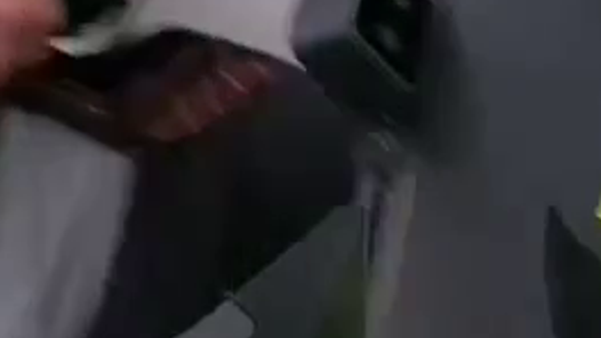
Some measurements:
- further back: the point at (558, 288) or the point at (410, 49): point at (410, 49)
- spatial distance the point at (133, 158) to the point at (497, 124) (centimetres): 52.2
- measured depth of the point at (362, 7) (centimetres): 23.1
